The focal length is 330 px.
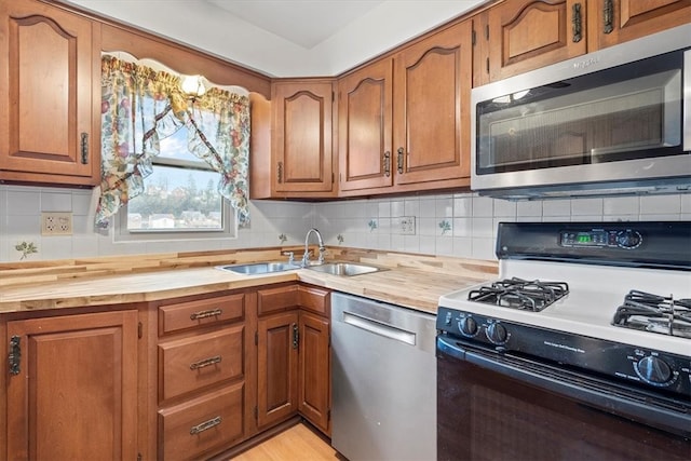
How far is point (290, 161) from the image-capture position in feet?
7.07

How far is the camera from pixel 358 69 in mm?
1961

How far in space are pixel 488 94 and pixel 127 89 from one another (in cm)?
177

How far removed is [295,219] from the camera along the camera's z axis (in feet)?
8.47

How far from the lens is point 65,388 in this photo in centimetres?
123

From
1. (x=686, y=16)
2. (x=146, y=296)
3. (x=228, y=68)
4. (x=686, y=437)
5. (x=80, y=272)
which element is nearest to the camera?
(x=686, y=437)

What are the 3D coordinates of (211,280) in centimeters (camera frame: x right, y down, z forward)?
(-65, 24, 159)

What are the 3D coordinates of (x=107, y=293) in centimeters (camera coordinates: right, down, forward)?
(-94, 25, 130)

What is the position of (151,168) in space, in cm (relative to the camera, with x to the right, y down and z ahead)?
(-109, -34, 185)

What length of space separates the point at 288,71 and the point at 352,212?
103 cm

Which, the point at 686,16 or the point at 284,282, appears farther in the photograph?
the point at 284,282

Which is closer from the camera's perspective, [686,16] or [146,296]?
[686,16]

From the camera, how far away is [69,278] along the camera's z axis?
1.62 m

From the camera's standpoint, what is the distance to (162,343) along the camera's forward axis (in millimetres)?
1398

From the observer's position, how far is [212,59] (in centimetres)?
192

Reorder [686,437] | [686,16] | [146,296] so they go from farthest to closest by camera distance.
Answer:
[146,296], [686,16], [686,437]

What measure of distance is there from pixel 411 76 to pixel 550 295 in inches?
47.6

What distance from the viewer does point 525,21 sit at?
129 cm

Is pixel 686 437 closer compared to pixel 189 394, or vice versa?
pixel 686 437

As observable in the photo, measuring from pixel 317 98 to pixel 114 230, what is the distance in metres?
1.41

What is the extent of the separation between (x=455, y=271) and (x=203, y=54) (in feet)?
6.13

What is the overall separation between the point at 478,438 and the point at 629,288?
30.2 inches

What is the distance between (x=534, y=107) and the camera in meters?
1.17
